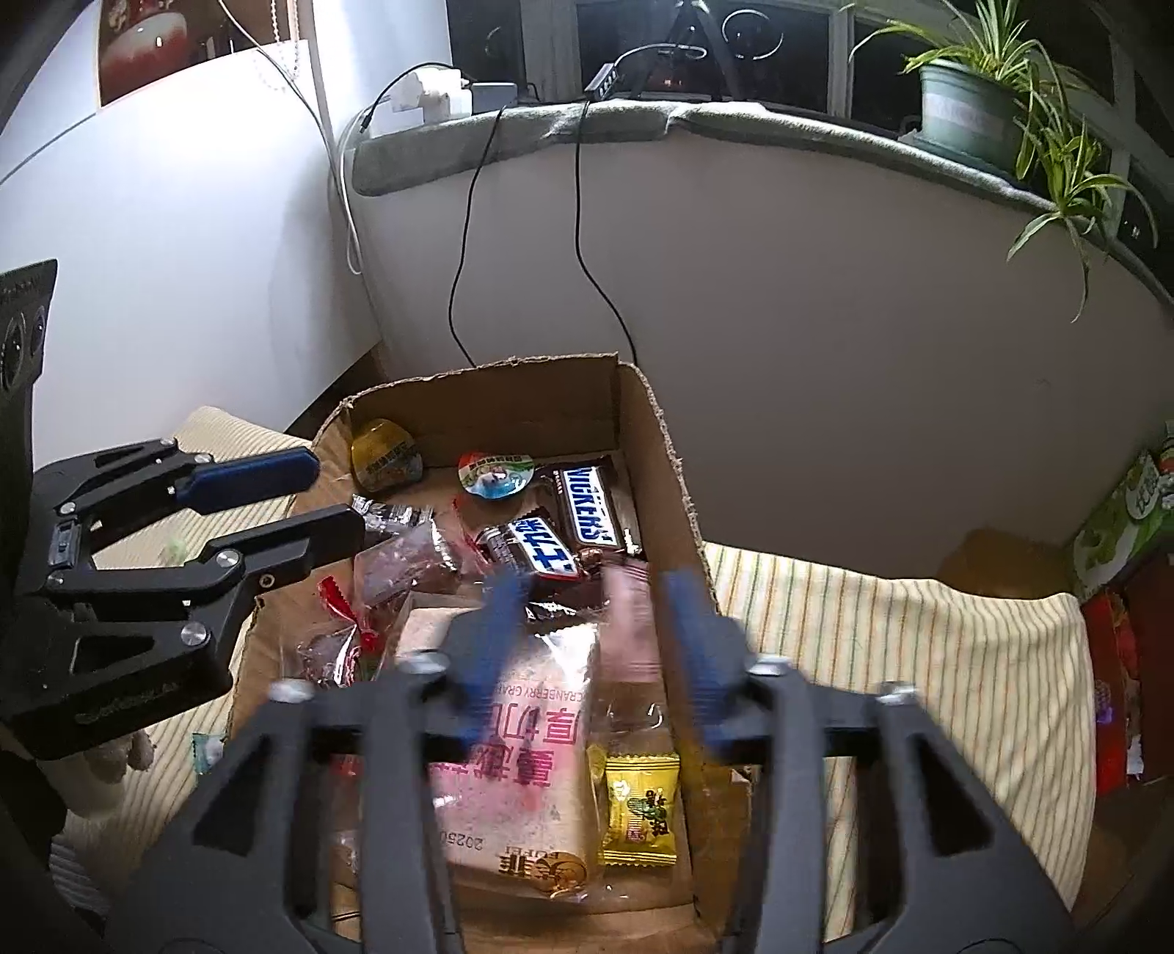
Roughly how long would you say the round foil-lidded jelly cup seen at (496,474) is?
Approximately 4.1 cm

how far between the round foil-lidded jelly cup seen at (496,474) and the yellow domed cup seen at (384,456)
Approximately 7.0 cm

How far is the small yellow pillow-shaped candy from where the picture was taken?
Approximately 12.4 cm

